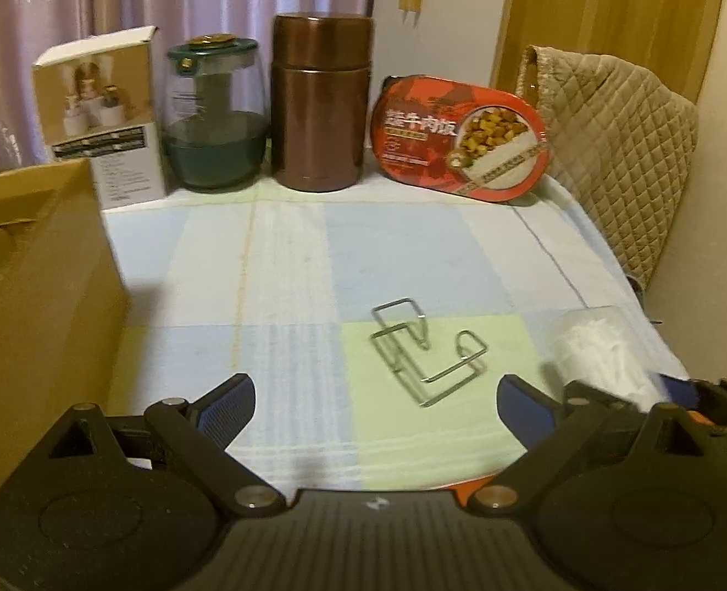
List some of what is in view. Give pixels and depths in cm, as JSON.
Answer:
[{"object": "brown cardboard box", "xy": [31, 282], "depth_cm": 15.0}]

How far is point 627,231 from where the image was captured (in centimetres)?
63.7

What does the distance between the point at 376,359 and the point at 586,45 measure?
0.569 m

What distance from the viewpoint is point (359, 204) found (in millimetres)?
434

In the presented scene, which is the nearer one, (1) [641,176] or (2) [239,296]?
(2) [239,296]

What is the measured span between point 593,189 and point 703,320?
16.44 inches

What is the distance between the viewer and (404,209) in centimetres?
43.4

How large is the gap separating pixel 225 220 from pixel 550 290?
1.060ft

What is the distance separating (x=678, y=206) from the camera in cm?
68.3

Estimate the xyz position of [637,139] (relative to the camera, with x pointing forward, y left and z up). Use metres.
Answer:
(0.534, -0.452, 0.255)

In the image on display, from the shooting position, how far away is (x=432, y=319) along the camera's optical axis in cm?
31.7

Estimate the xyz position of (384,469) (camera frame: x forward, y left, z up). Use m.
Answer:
(0.223, -0.012, -0.101)

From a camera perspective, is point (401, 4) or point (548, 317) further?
point (401, 4)

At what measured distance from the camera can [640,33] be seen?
0.463 meters

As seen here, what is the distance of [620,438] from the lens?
0.076 m

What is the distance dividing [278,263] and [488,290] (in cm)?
18.4

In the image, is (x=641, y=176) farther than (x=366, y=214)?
Yes

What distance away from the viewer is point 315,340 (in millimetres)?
294
